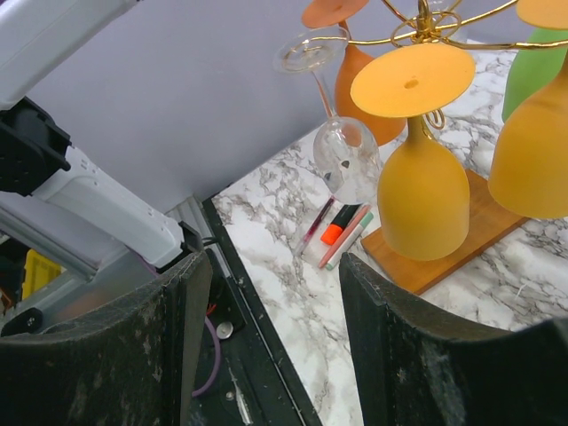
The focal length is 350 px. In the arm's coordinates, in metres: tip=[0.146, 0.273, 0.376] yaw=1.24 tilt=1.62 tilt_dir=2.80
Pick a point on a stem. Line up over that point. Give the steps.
Stem: at (324, 97)
Going straight down, the gripper lands: below the picture
Gap right in the picture ≈ 0.023 m
Gap up in the picture ≈ 0.220 m
Picture right, in the arm's axes = (cos(yaw), sin(yaw)) = (cos(1.24), sin(1.24)) = (0.325, 0.946)
Picture up, in the arm's axes = (-sin(yaw), cos(yaw)) = (-0.946, 0.325)
Move = gap right × picture right + gap up × picture up = 0.023 × (0.325, 0.946) + 0.220 × (-0.946, 0.325) = (-0.201, 0.093) m
Target = tip + move = (0.146, 0.273) + (-0.201, 0.093) = (-0.055, 0.366) m
Distance to move = √((-0.201)² + 0.093²) = 0.221 m
Lined up already (within 0.02 m)? 0.221 ≥ 0.02, so no
